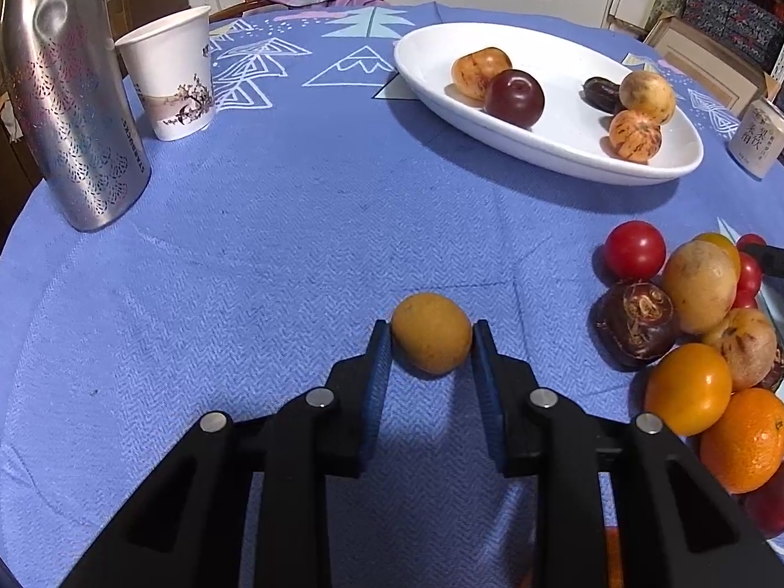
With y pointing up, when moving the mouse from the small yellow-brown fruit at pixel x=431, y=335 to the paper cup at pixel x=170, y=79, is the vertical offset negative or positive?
Positive.

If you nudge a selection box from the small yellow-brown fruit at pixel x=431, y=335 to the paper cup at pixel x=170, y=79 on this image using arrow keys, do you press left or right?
Left.

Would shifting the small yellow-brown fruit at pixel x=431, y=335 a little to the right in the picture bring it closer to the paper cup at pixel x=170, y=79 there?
No.

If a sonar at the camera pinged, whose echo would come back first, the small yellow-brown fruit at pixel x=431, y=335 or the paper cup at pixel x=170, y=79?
The small yellow-brown fruit.

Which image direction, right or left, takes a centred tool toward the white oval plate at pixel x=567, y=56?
Right.

